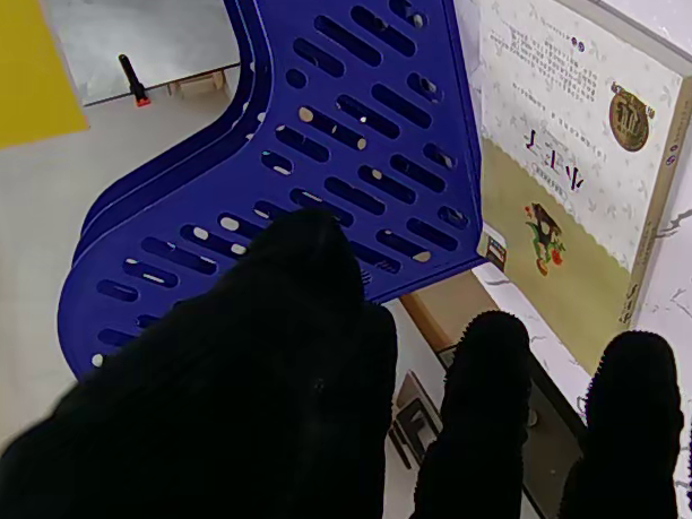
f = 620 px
**is the camera less than 100 cm away from the spot at (x=339, y=106)**
Yes

**Give the range difference of the spot at (x=269, y=128) relative to the beige book at (x=581, y=140).**
11 cm

**Tell me how far into the scene the spot at (x=426, y=180) sits, measured from the camera.**
44 cm

**Which one is closer up, the spot at (x=57, y=166) or the spot at (x=284, y=166)?**
The spot at (x=284, y=166)

**Judging from the image, how far is the beige book at (x=581, y=140) from the spot at (x=339, y=106)?**
17 cm

